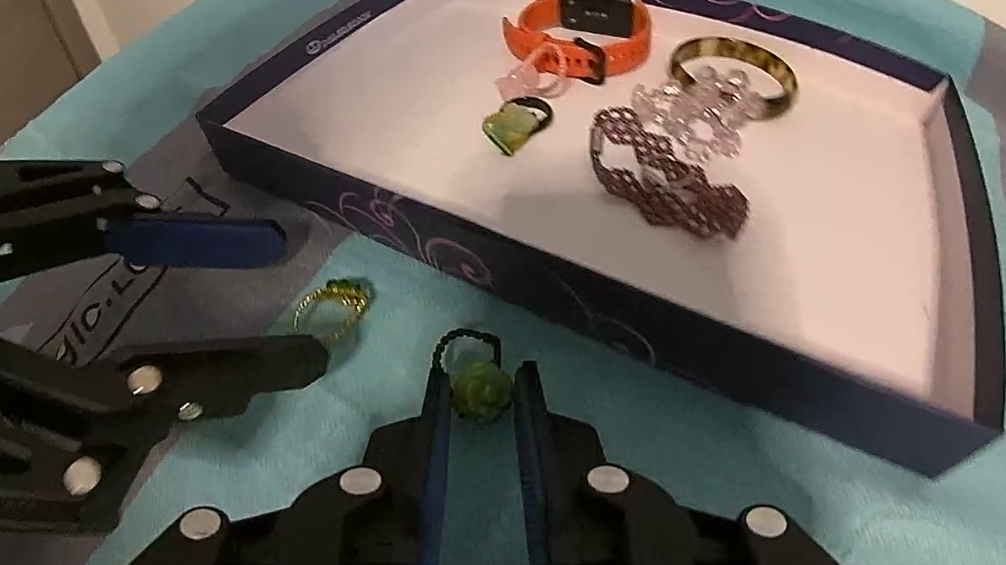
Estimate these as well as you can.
First claim: the orange watch is not nearer the camera than the green rose bead at pixel (482, 389). Second claim: the green rose bead at pixel (482, 389) is not nearer the camera than the orange watch. Which is mistaken, the second claim or the first claim?
The second claim.

First claim: the green rose bead at pixel (482, 389) is nearer the camera than the orange watch. Second claim: the orange watch is nearer the camera than the green rose bead at pixel (482, 389). Which is true, the first claim or the second claim?
The first claim.

In OpenGL-style texture coordinates with v = 0 at the bottom of the image, which has the smaller v, the orange watch or the green rose bead at pixel (482, 389)?
The green rose bead.

